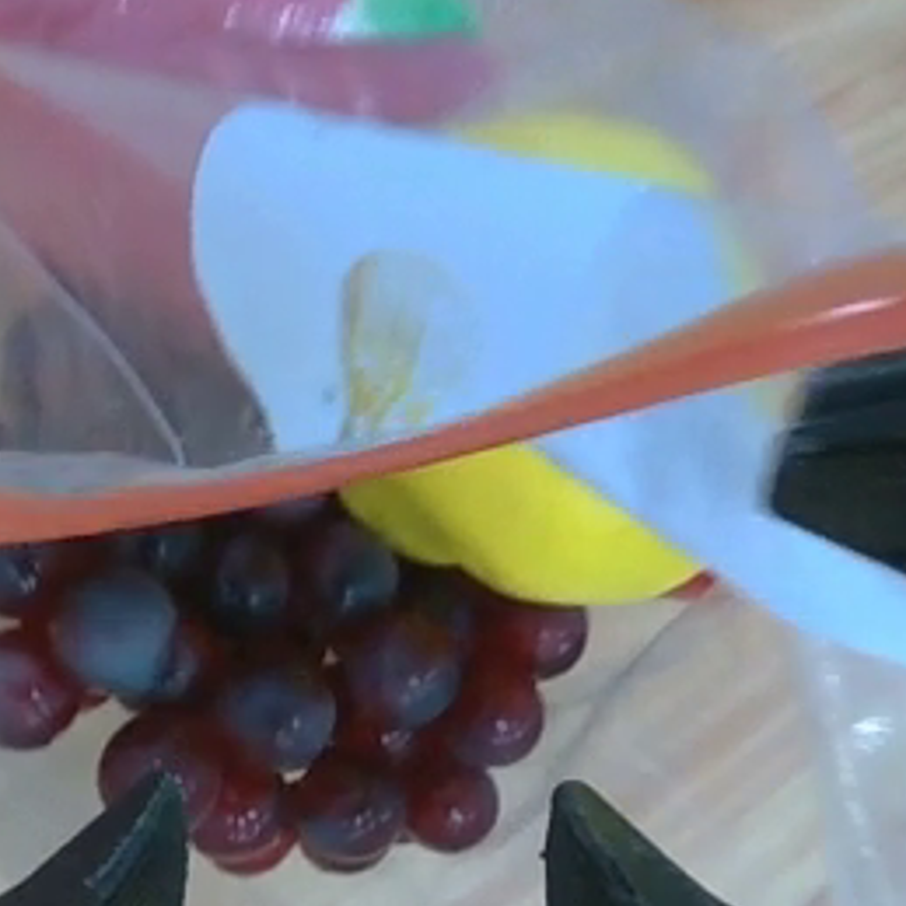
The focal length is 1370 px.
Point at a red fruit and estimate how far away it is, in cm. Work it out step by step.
Pixel: (494, 725)
Edge pixels: (469, 763), (527, 667)
Size in pixels = √((527 - 469)² + (763 - 667)²) = 112 px
Physical size ≈ 2.1 cm
Depth = focal length · physical size / size in pixels = 1370 · 2.1 / 112 = 25.7 cm
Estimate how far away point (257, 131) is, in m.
0.151
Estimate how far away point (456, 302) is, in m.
0.131
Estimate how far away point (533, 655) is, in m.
0.258
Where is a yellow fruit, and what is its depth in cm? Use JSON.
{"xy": [571, 547], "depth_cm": 20.1}
